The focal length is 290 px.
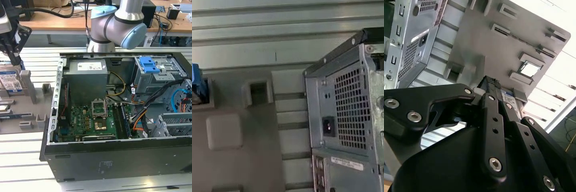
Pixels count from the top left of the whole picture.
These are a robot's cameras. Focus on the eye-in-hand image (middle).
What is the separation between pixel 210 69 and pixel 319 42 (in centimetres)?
15.1

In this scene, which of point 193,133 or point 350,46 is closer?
point 350,46

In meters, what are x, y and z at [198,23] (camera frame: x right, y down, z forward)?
(-0.119, -0.098, 0.374)

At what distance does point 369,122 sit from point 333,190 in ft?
0.366

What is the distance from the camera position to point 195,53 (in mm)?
369

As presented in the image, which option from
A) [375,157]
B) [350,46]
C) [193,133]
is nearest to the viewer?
[375,157]

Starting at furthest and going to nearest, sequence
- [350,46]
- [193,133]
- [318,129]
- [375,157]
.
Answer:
[318,129], [193,133], [350,46], [375,157]

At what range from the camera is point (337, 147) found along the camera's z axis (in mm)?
332

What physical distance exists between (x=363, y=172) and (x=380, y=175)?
24 millimetres

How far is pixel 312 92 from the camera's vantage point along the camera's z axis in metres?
0.385

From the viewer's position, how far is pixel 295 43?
39.9cm

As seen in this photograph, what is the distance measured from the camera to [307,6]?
40.8 cm

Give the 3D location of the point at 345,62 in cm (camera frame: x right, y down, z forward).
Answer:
(5.4, -3.1, 29.2)

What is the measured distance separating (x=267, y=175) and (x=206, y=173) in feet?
0.263

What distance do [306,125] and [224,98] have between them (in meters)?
0.116

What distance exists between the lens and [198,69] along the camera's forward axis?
215mm

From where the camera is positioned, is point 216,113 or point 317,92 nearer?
point 216,113

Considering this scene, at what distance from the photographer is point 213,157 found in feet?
1.155

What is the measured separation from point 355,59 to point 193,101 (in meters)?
0.168

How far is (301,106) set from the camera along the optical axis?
39.2cm

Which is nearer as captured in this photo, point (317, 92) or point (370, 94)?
point (370, 94)

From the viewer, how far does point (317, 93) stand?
0.383 metres

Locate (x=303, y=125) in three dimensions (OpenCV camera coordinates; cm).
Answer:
(1.9, 4.0, 38.9)
